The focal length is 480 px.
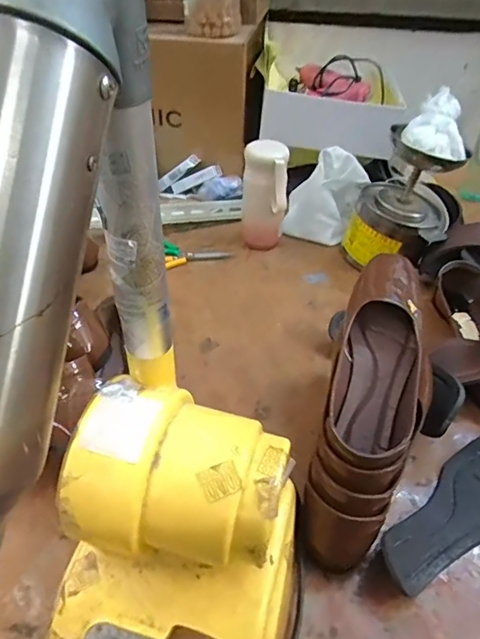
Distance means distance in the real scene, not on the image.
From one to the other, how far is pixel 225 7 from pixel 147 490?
2.733 ft

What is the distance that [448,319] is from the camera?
713 millimetres

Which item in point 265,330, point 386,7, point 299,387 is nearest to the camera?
point 299,387

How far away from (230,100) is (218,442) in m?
0.752

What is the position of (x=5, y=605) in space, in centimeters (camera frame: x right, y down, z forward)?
(-21.2, 25.9, 43.7)

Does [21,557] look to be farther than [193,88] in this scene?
No

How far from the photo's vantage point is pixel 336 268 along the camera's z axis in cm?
81.5

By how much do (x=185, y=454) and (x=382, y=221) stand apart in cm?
55.6

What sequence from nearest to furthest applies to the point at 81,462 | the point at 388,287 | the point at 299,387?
the point at 81,462
the point at 388,287
the point at 299,387

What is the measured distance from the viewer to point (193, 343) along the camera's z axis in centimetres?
69.1

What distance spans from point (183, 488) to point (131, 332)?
11.1cm

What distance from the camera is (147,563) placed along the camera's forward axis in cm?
38.8

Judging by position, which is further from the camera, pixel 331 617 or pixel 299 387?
pixel 299 387

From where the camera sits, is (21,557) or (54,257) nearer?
(54,257)

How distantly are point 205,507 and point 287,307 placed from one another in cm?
46.4

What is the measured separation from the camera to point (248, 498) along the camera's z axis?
0.326m

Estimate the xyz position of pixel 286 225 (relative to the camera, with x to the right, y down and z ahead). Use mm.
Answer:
(84, -173, 882)

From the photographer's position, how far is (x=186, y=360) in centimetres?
67.6

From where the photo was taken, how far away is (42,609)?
1.428 ft

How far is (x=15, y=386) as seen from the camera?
0.576 ft

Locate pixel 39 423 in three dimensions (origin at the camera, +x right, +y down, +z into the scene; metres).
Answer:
(-0.077, 0.040, 0.185)

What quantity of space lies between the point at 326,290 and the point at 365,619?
0.463 m

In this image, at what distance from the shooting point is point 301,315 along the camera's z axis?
0.733m
